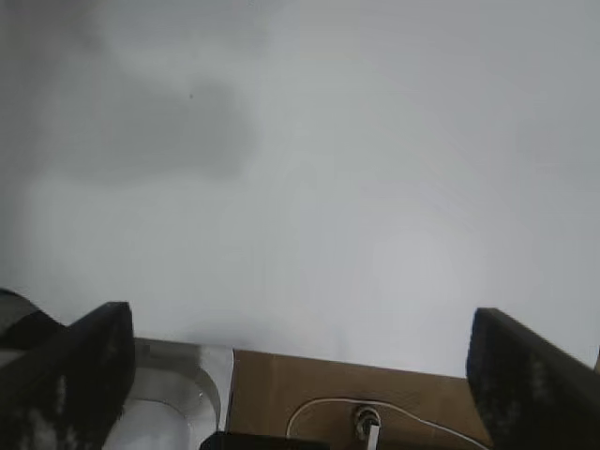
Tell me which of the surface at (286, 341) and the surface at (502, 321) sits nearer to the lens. The surface at (502, 321)
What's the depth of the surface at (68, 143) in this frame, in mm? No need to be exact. ~329 mm
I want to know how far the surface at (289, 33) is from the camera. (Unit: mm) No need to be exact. ~340 mm
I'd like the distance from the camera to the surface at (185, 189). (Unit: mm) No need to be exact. ~340 mm
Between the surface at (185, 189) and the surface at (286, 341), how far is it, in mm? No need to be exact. ~130 mm
